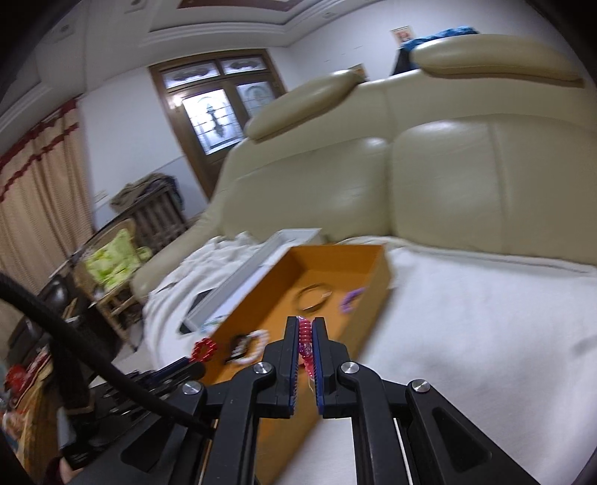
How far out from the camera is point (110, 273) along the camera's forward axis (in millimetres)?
1318

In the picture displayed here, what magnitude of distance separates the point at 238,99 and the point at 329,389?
3829 millimetres

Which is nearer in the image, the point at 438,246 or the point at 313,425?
the point at 313,425

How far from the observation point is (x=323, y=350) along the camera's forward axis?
93 mm

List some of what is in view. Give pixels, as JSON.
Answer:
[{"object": "pink-and-clear bracelet", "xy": [305, 345]}]

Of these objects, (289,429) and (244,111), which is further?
(244,111)

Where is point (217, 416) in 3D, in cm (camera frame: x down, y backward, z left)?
(5.4, -6.4, 3.0)

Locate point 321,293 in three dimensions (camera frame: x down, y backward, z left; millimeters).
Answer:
(49, -384, -31)

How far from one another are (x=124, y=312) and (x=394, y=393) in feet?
6.367

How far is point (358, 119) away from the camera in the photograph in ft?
1.769

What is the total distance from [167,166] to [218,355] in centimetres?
277.5

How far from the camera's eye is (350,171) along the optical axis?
0.512 meters

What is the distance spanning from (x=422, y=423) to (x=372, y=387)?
22 mm

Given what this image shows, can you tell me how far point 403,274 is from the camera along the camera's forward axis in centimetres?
35.6

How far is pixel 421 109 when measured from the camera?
1.340 feet

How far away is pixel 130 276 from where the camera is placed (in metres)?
1.226

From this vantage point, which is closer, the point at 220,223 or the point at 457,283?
the point at 457,283

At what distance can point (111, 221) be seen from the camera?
4.690ft
